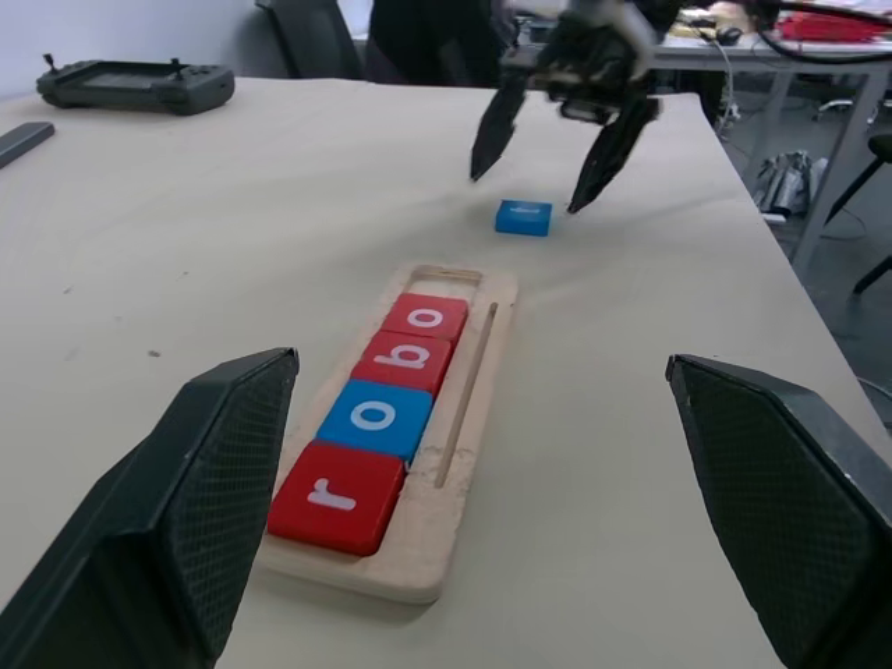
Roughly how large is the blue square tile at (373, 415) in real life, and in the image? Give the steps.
Actual size ~ 3.3 cm
Endpoints: (334, 405), (424, 429)
Size in the image = sqrt((424 - 334)**2 + (429 - 405)**2) = 93 px
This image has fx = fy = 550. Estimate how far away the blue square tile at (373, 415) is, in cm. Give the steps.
Depth = focal length * actual size / size in the image = 550 * 3.3 / 93 = 19.5 cm
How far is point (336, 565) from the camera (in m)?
0.152
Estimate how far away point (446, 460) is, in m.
0.183
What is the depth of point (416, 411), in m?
0.193
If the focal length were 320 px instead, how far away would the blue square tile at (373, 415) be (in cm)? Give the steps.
Depth = focal length * actual size / size in the image = 320 * 3.3 / 93 = 11.4 cm
